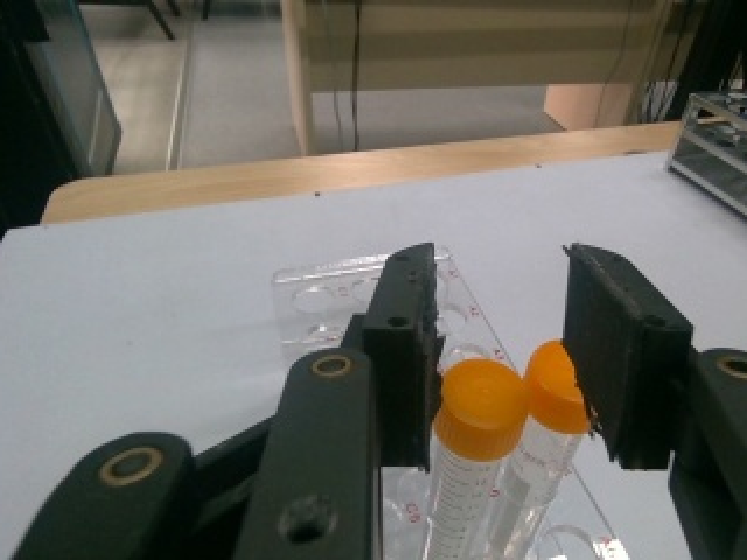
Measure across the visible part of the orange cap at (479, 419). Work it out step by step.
Actual size ≈ 2.2 cm
Opposite edges: (472, 457), (492, 361)
Apparent size = √((492 - 472)² + (457 - 361)²) = 98 px
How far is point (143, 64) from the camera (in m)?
2.459
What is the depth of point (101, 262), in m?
0.315
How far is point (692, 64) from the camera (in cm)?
142.1
